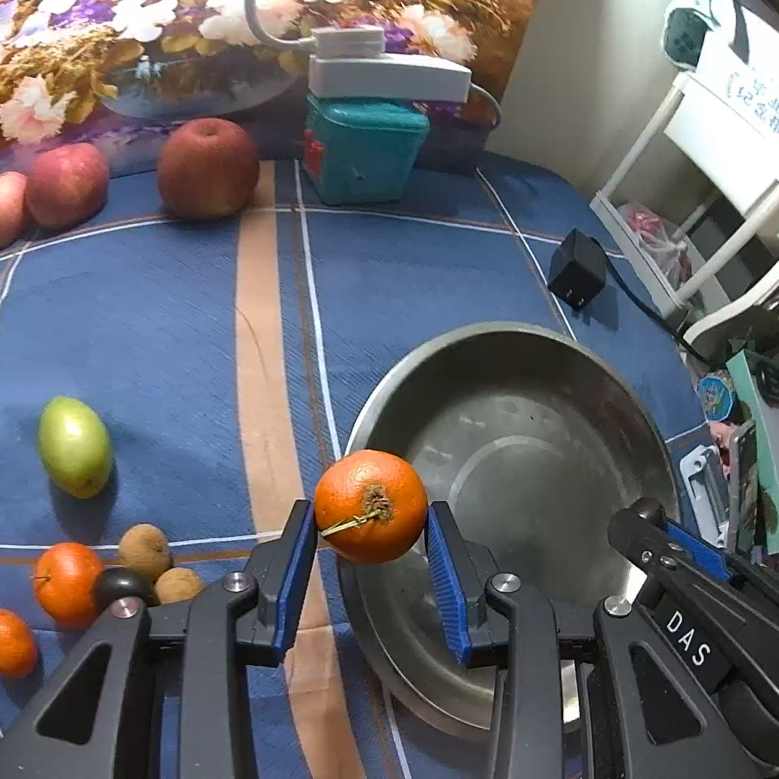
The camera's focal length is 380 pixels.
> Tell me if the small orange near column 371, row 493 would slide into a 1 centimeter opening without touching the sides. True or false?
False.
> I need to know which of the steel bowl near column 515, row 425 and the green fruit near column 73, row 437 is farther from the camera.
steel bowl
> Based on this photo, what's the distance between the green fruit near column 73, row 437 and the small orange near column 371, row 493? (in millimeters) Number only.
134
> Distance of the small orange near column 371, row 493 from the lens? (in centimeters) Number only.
10.6
